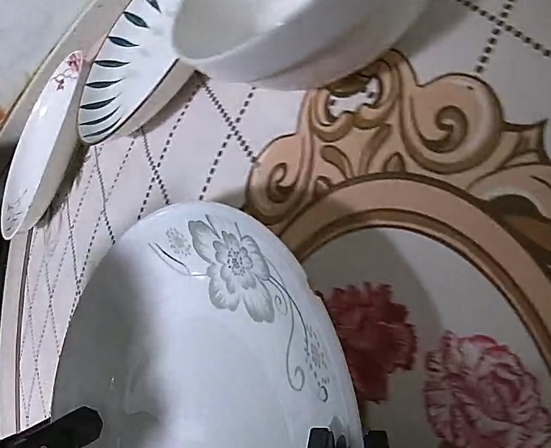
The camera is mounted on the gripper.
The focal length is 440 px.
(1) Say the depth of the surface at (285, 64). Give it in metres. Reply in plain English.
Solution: The z-distance from the camera to the surface at (285, 64) is 0.141 m.
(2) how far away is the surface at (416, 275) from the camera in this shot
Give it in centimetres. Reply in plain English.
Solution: The surface at (416, 275) sits 13.2 cm from the camera.
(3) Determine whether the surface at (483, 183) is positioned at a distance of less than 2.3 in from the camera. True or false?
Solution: False.
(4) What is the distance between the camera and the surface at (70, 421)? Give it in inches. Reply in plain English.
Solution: In camera coordinates, the surface at (70, 421) has a depth of 7.5 in.
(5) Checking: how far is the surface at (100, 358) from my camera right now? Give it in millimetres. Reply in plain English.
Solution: The z-distance from the camera to the surface at (100, 358) is 203 mm.
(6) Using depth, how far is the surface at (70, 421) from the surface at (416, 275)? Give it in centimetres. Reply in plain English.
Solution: The straight-line distance between the surface at (70, 421) and the surface at (416, 275) is 17.9 cm.
